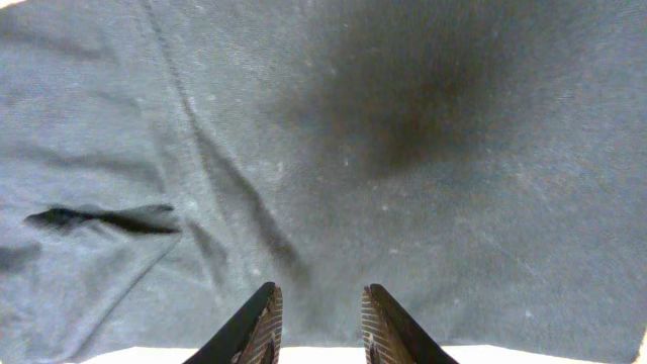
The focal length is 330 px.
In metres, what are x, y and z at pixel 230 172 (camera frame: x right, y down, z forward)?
(-0.047, -0.004, 0.172)

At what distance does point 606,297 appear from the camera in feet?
0.512

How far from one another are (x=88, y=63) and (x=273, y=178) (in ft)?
0.356

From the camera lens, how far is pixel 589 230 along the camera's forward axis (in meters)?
0.144

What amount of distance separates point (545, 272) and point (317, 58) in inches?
5.80

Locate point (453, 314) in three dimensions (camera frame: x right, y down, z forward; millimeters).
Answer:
(73, 74, 180)

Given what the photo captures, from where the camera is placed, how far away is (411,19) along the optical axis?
4.90 inches

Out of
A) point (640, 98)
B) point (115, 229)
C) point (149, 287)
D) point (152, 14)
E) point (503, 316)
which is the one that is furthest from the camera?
point (149, 287)

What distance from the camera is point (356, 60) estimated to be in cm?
13.5

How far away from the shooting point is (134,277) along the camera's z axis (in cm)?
22.3

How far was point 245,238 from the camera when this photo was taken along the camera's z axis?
0.617ft

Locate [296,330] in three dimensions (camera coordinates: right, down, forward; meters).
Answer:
(-0.015, 0.097, 0.211)

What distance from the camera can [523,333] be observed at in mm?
175

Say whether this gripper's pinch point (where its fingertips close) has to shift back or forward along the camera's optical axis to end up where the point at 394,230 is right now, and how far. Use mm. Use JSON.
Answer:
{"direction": "forward", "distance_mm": 70}

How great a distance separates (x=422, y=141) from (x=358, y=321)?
0.388 feet

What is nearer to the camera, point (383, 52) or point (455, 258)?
point (383, 52)

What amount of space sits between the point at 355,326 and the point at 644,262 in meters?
0.145

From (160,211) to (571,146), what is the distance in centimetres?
20.9

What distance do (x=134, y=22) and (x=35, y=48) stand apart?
0.061 meters

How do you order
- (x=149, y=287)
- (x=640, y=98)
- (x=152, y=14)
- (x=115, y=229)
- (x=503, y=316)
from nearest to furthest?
(x=640, y=98), (x=152, y=14), (x=503, y=316), (x=115, y=229), (x=149, y=287)

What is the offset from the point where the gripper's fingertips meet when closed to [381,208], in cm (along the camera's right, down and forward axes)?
(3.0, -2.1, 6.7)

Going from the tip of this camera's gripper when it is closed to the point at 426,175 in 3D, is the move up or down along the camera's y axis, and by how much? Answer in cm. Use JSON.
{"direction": "up", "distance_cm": 3.7}

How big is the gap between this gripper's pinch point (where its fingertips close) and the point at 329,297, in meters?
0.105

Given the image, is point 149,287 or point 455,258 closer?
point 455,258

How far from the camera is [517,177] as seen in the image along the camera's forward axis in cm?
14.2

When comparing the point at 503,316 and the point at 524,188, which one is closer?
the point at 524,188

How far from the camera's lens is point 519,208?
0.483 ft
